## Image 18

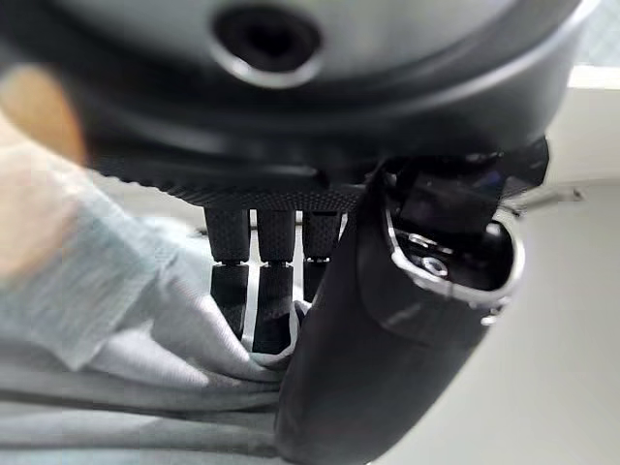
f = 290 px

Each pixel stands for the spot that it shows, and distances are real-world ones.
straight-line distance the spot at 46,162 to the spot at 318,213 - 6 inches.
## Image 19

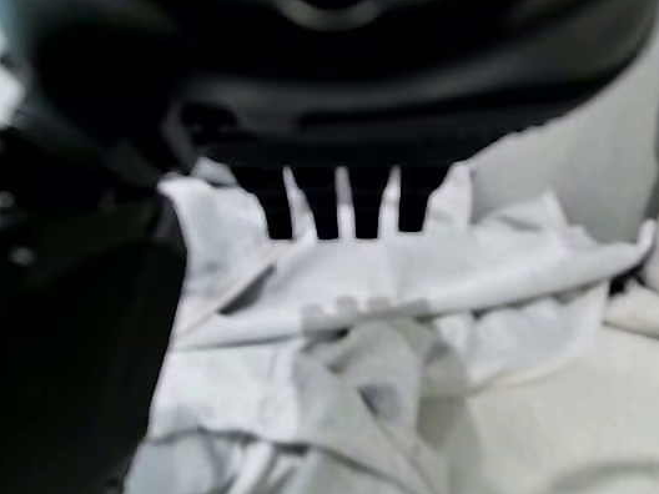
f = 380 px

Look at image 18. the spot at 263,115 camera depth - 3 inches.
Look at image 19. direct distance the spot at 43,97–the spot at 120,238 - 1 inch.
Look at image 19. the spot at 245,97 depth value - 2 inches.
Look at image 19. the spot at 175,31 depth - 2 inches.
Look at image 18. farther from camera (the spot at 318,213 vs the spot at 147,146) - The spot at 318,213.
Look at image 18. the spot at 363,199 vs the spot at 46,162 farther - The spot at 46,162.
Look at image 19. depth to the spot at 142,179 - 3 inches.
